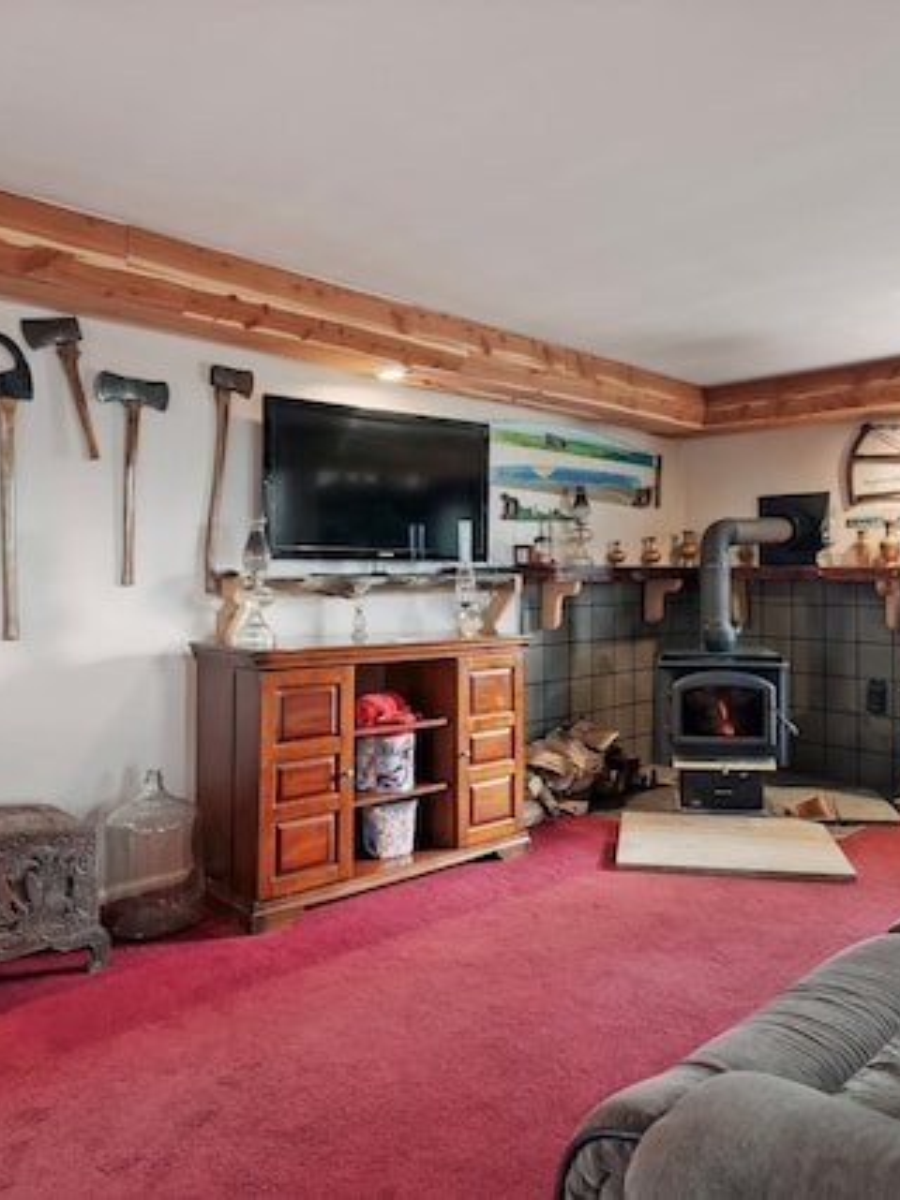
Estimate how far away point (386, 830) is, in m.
3.58
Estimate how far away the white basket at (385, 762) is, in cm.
355.3
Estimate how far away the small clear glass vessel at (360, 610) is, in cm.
368.8
